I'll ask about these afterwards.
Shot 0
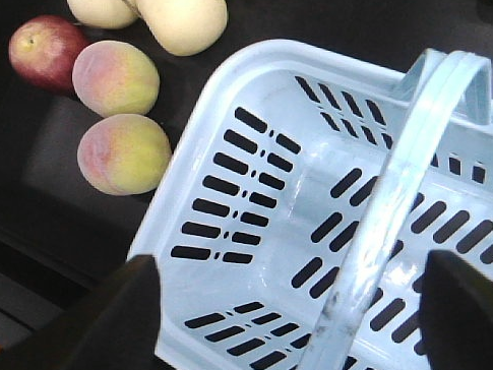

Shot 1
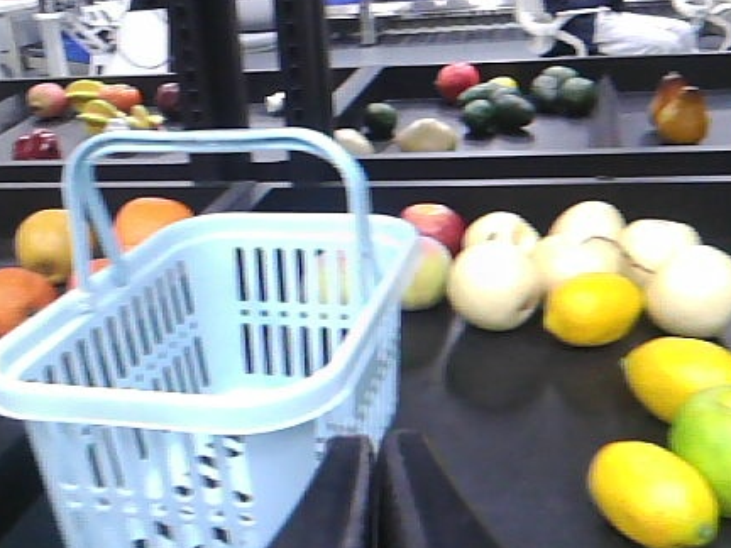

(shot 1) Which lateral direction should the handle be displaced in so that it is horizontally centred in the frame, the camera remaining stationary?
Right.
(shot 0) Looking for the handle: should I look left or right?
Right.
